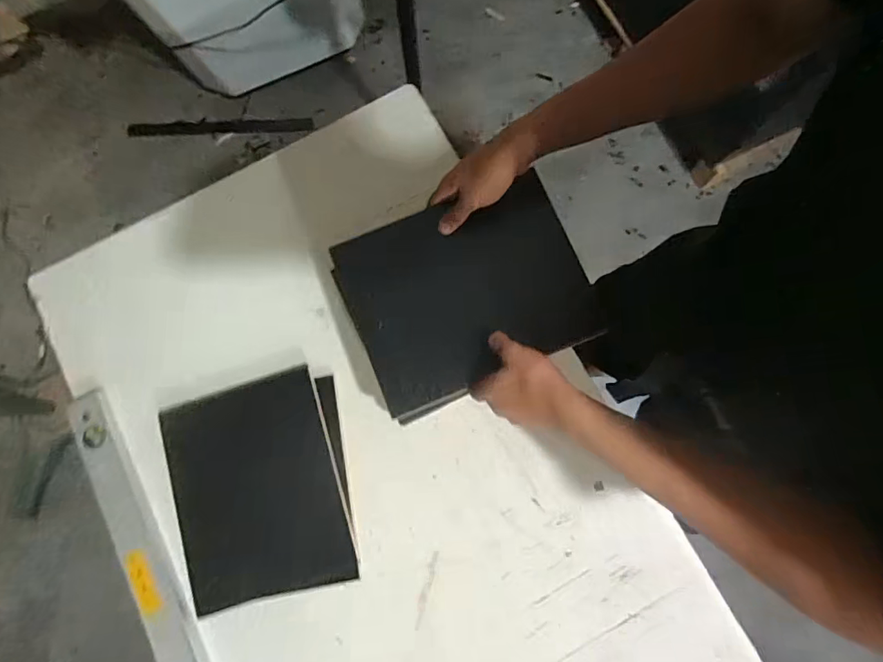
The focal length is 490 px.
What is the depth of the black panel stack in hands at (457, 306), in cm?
63.6
